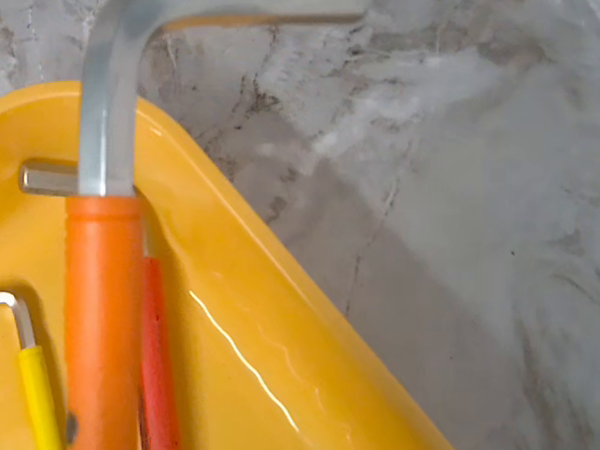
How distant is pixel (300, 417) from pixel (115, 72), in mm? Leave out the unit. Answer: 175
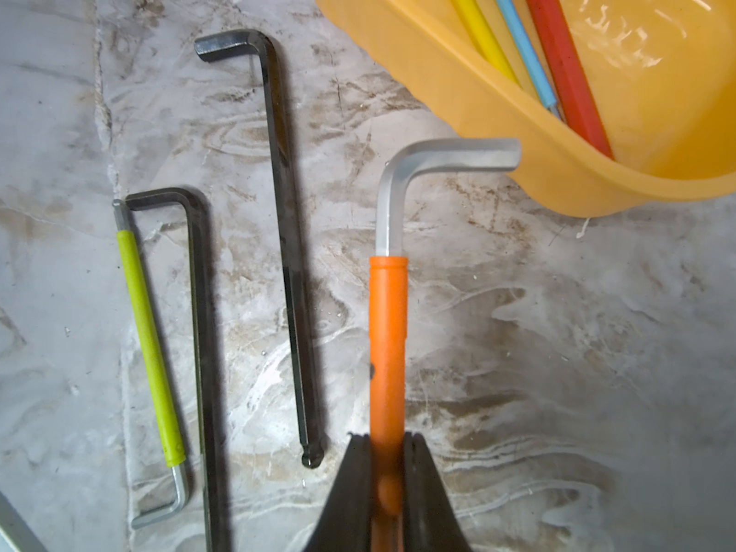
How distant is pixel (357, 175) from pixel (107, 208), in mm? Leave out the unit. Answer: 148
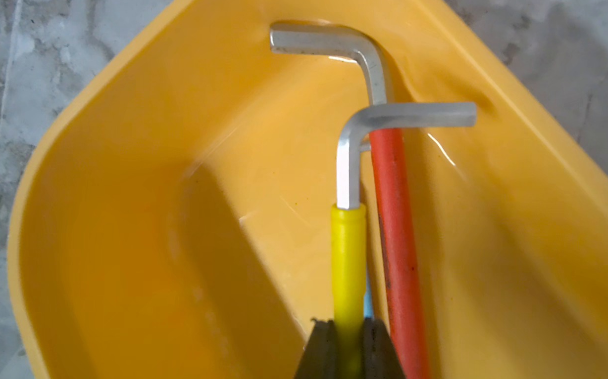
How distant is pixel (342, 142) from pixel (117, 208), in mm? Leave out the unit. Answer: 108
